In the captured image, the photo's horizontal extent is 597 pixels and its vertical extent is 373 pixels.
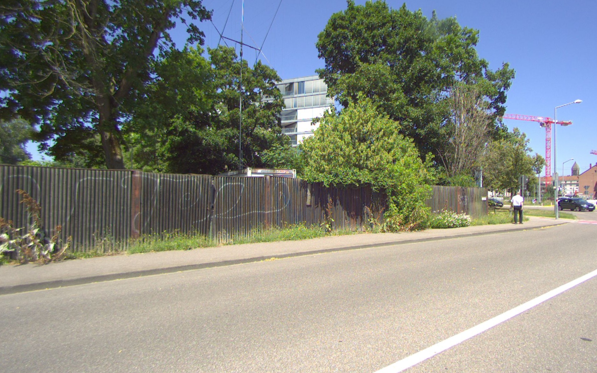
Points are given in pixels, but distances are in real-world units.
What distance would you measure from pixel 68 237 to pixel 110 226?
884mm

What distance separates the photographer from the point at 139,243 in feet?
28.1

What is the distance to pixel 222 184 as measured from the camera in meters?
10.2

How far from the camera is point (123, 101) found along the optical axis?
51.1 feet

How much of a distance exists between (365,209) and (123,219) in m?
8.97

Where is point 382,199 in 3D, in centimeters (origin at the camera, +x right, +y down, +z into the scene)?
(371, 56, 1454)

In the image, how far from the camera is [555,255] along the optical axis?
832 centimetres

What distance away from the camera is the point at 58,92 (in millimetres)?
14488

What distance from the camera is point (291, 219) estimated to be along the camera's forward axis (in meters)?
11.7

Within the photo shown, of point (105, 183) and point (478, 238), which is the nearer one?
point (105, 183)

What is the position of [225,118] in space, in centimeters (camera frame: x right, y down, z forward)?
(-617, -558, 2832)

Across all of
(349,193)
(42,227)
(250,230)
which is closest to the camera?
(42,227)

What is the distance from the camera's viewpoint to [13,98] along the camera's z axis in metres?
13.9

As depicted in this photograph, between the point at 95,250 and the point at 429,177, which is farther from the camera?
the point at 429,177

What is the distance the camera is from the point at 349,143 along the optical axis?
56.1 ft

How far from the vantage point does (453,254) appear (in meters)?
8.32

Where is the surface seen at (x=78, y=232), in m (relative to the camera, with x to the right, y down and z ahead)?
(-5.29, 1.06, 8.10)

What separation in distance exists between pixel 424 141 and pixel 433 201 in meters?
10.1

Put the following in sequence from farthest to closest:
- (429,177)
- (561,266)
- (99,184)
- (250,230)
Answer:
1. (429,177)
2. (250,230)
3. (99,184)
4. (561,266)

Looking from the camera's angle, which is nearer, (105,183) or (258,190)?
(105,183)

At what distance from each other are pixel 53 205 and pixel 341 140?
12217 mm

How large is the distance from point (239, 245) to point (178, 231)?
1.74m

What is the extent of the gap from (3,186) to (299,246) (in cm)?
690
